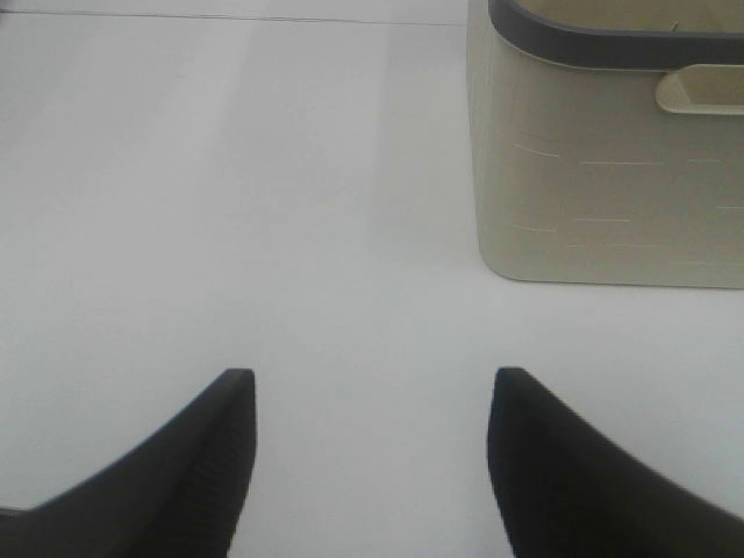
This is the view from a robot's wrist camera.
Give the straight-line distance between the beige basket at pixel (603, 174) and the tool tip. In cm, please. Number only.
26.7

